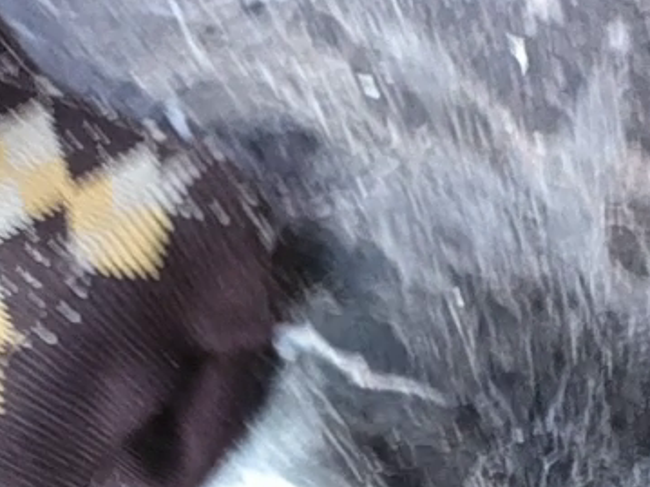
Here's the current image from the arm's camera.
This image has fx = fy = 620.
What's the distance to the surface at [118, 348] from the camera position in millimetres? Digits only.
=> 108
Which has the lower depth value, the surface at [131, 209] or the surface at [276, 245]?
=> surface at [131, 209]
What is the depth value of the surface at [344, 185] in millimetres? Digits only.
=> 138
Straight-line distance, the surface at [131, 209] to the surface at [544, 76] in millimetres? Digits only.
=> 94
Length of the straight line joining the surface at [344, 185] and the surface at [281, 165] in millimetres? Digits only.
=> 15
